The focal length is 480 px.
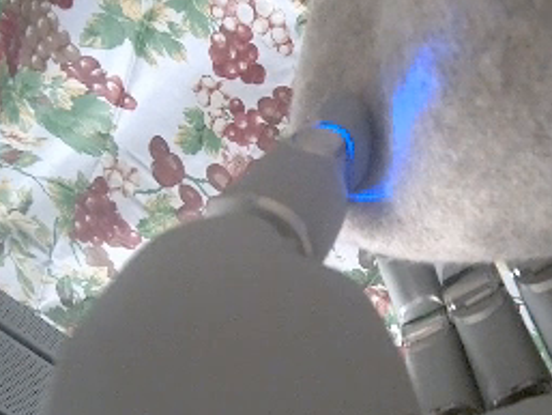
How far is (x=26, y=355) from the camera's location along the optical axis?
1.49 m

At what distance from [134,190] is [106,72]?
124 millimetres

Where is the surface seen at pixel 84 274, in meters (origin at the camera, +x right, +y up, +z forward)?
(-0.240, -0.087, 0.705)

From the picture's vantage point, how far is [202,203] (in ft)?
2.04

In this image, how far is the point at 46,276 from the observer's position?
72.3 centimetres

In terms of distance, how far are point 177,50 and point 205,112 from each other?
6.3cm

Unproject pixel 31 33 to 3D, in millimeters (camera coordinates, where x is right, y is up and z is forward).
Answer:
(-241, 159, 611)

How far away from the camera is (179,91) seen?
0.61m

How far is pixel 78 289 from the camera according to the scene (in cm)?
72.0

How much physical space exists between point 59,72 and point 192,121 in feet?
0.45

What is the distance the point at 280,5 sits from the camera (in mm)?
546

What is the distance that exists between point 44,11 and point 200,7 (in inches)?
6.29

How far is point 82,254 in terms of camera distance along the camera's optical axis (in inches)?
27.31

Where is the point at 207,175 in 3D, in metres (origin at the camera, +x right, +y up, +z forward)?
(-0.074, 0.031, 0.613)

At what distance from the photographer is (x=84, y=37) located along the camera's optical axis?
587 millimetres

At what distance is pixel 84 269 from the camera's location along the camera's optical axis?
27.64 inches

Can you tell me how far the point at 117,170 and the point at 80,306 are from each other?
0.644 ft
